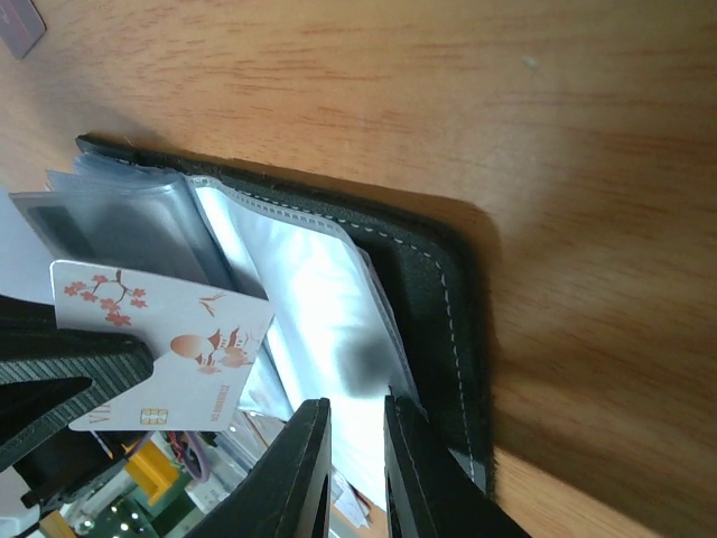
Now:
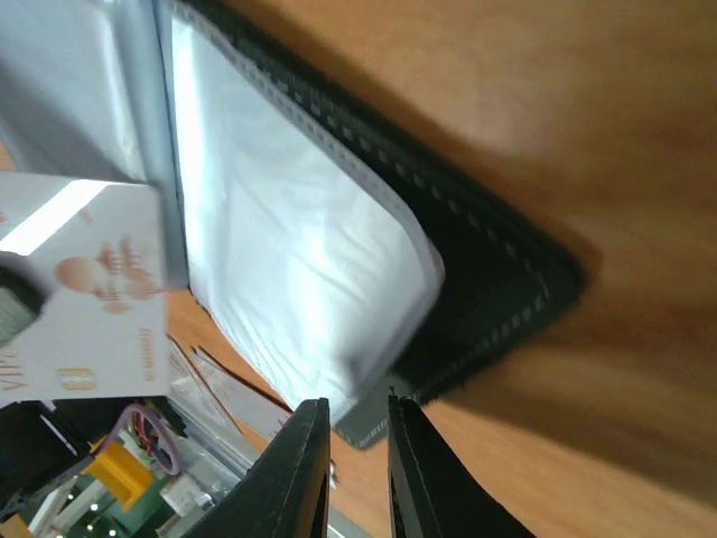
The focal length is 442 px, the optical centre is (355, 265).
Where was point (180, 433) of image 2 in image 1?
[211, 442]
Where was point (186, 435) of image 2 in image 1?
[216, 444]
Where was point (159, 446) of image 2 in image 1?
[189, 452]
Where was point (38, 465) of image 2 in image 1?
[76, 467]
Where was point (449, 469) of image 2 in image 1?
on the gripper
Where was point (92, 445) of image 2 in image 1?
[126, 448]
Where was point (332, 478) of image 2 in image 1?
[365, 517]
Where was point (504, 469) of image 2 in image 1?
out of view
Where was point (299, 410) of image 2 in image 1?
on the gripper
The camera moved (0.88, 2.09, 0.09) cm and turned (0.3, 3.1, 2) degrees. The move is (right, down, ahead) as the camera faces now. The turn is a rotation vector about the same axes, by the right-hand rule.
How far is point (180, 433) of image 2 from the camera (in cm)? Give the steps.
Match in image 1: (211, 442)
Lens distortion: small
With the camera's turn undone = (211, 442) rotated by (-0.3, -3.1, -2) degrees = (190, 454)
Disparity in y = 454 - 433 = 21 px
Pixels from centre = 454 - 265 = 189 px
Depth = (focal length * move down - pixels from centre * move ahead) / disparity = (442 * 2.09 - 189 * 0.09) / 21 = (923.78 - 17.01) / 21 = 906.77 / 21 = 43.2 cm
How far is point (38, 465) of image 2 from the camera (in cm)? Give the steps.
Match in image 1: (76, 467)
Lens distortion: small
With the camera's turn undone = (76, 467) rotated by (-0.3, -3.1, -2) degrees = (48, 488)
Disparity in y = 488 - 465 = 23 px
Pixels from centre = 488 - 265 = 223 px
Depth = (focal length * move down - pixels from centre * move ahead) / disparity = (442 * 2.09 - 223 * 0.09) / 23 = (923.78 - 20.07) / 23 = 903.71 / 23 = 39.3 cm
